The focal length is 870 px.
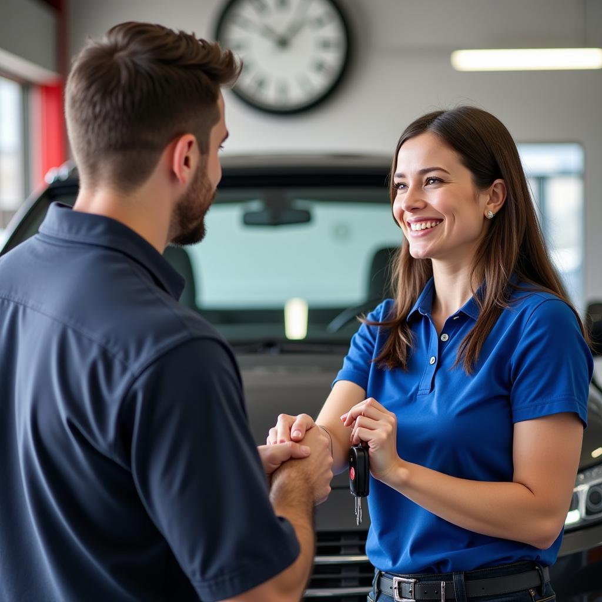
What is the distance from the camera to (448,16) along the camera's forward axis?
7.15 m

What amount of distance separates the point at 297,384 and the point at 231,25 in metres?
5.52

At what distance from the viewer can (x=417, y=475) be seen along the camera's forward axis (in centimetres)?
142

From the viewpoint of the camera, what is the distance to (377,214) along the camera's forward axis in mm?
2875

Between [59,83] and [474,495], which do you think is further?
[59,83]

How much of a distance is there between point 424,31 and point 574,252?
2236 millimetres

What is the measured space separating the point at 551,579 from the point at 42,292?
132 cm

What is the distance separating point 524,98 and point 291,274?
457cm

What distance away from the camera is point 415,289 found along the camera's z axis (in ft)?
5.81

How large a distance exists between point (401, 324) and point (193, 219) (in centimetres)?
66

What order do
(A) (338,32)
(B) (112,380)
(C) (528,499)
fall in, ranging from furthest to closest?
(A) (338,32)
(C) (528,499)
(B) (112,380)

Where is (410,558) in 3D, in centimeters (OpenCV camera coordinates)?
(19, 44, 148)

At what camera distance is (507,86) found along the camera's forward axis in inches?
282

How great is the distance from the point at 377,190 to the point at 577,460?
1.51 m

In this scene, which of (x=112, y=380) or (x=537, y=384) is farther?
(x=537, y=384)

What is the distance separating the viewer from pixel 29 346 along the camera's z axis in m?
1.04

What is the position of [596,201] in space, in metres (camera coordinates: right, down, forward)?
(2.46, -0.82, 7.23)

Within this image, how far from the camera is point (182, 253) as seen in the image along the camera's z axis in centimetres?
298

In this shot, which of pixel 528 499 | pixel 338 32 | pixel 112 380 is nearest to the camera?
pixel 112 380

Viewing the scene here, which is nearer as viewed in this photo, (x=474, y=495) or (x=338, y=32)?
(x=474, y=495)

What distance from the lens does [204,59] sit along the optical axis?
1.11 metres

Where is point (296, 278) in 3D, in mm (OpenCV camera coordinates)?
(-16, -81, 3211)

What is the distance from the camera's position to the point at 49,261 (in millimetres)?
1075
